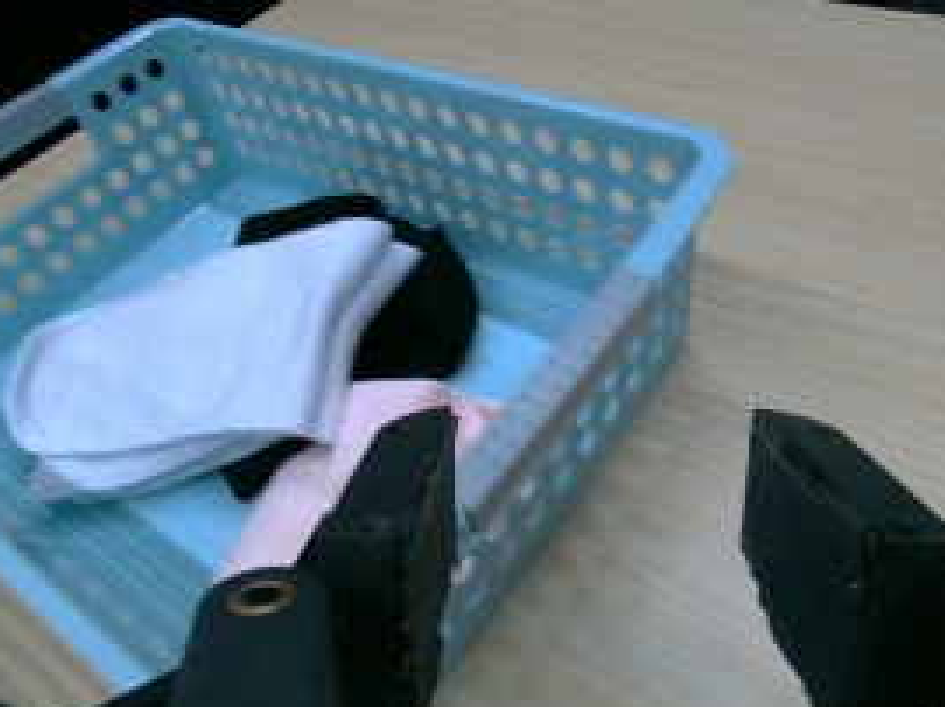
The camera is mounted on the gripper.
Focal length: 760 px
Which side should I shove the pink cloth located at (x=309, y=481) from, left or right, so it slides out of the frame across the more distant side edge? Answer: left
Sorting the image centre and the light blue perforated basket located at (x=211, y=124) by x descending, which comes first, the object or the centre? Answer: the centre
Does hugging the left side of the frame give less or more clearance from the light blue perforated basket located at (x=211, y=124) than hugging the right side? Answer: less
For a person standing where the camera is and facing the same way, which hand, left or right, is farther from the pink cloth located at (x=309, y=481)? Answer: right
